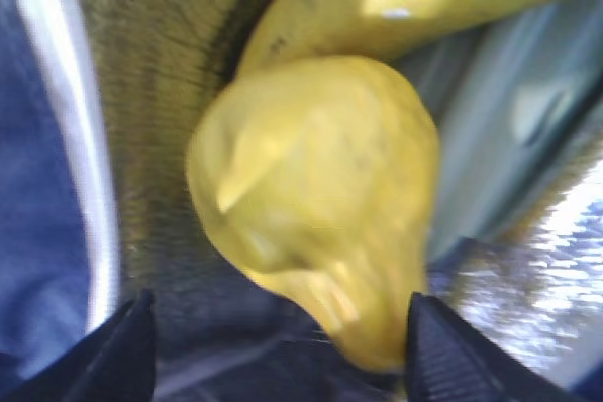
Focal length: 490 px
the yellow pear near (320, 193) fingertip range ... 4 cm
